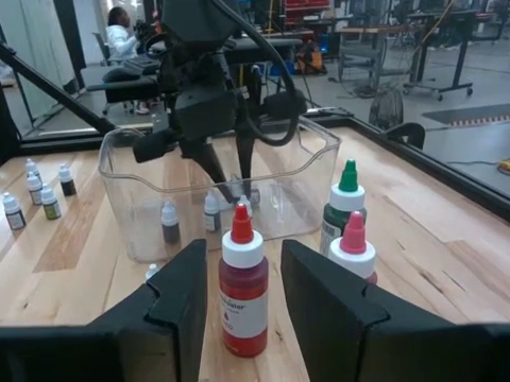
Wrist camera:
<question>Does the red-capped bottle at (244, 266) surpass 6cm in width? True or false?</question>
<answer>False.</answer>
